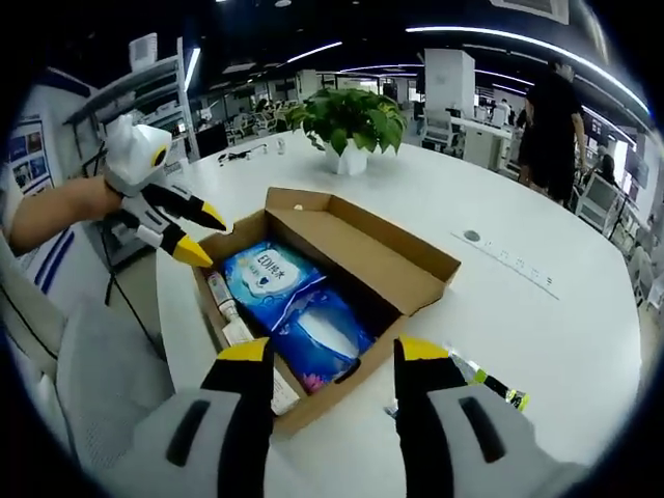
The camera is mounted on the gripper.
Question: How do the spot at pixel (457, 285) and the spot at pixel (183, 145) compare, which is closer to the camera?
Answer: The spot at pixel (457, 285)

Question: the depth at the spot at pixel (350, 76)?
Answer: About 202.8 inches

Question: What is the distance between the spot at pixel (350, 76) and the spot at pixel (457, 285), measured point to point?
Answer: About 279.7 inches

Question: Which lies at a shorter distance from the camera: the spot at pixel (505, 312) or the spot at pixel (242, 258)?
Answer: The spot at pixel (505, 312)

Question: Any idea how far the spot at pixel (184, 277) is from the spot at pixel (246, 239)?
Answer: About 6.8 inches

